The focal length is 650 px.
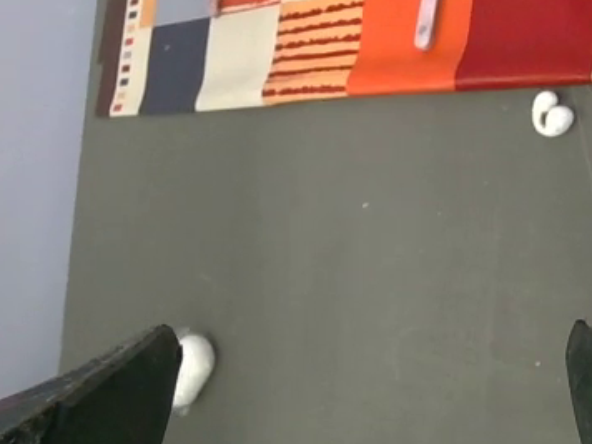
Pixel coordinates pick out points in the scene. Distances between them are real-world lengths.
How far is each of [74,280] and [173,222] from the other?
0.180 meters

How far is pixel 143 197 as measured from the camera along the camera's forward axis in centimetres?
66.6

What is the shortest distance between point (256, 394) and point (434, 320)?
0.178 meters

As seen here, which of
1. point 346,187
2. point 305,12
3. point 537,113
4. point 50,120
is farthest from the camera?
point 50,120

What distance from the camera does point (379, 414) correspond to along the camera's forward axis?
1.457ft

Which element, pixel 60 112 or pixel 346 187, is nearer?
pixel 346 187

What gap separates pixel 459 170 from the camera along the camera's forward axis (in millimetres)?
422

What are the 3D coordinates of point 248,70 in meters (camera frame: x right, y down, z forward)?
(-0.039, -0.129, 0.574)

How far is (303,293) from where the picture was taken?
1.662 ft

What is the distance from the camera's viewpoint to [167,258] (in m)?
0.630

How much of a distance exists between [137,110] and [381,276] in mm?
351

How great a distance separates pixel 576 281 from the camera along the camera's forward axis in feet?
1.178

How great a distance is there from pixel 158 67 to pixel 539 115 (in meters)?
0.412

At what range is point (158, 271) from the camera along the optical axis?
0.636 metres

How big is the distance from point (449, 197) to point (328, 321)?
5.28 inches

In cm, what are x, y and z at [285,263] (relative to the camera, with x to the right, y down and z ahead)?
(-0.7, 3.3, 52.3)

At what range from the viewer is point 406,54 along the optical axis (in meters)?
0.455

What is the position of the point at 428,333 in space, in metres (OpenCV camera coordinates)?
(0.088, 0.074, 0.425)

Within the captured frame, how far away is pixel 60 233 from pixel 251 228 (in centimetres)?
33.1

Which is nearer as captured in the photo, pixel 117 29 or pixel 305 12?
pixel 305 12

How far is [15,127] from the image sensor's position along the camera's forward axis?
0.756 metres

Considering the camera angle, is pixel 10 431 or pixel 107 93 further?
pixel 107 93

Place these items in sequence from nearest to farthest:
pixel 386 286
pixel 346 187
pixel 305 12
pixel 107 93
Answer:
1. pixel 386 286
2. pixel 346 187
3. pixel 305 12
4. pixel 107 93
